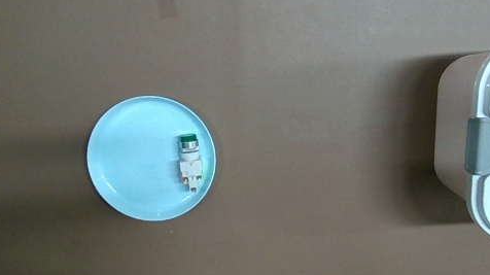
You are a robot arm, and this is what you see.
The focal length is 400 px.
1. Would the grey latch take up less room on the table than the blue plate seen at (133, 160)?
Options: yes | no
yes
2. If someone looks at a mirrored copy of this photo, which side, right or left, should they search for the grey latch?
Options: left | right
left
